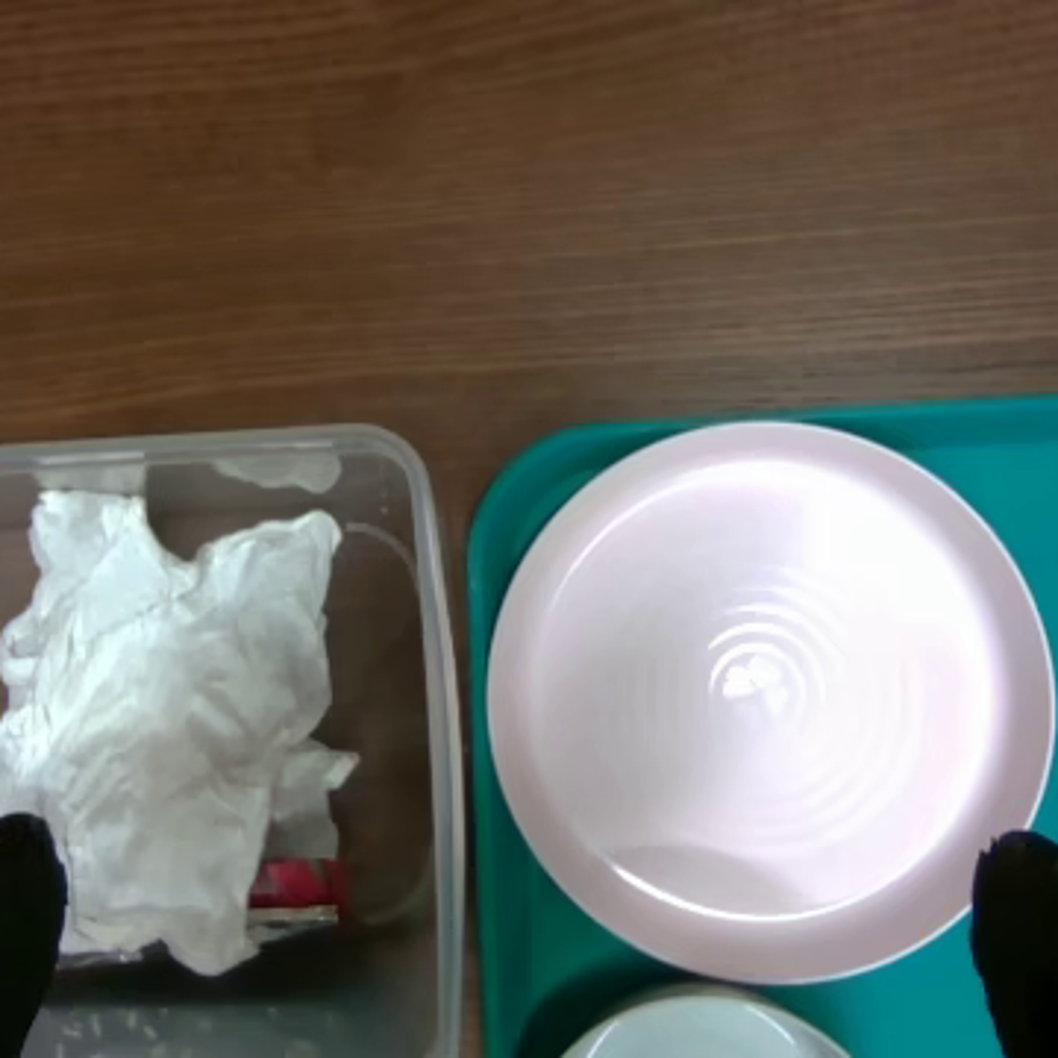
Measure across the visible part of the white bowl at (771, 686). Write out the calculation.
Real span ≈ 18.9 cm
Edges: (604, 925), (932, 477)
Span in pixels = √((932 − 604)² + (925 − 477)²) = 555 px
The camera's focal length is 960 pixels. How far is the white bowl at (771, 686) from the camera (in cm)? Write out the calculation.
Distance from the camera = focal length × real span / span in pixels = 960 × 18.9 / 555 = 32.7 cm
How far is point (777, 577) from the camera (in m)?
0.338
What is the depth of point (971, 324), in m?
0.347
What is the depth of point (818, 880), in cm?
33.0
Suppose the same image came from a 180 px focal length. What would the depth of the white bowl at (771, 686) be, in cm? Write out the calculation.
Distance from the camera = focal length × real span / span in pixels = 180 × 18.9 / 555 = 6.1 cm
